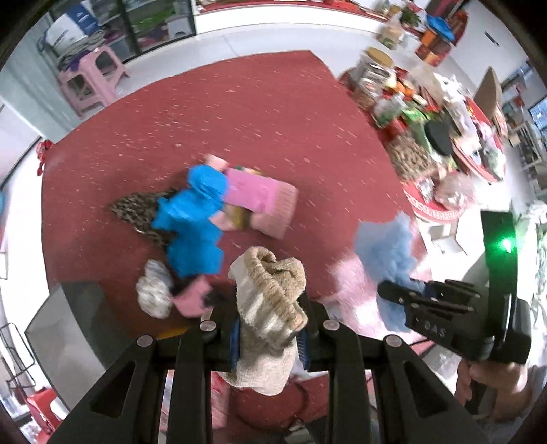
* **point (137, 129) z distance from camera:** 309 mm
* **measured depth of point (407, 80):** 600 mm
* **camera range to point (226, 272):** 287 mm
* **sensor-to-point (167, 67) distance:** 960 mm
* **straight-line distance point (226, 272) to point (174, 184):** 159 mm
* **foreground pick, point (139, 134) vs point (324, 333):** point (324, 333)
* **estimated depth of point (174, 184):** 300 mm
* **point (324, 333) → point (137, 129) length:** 432 mm
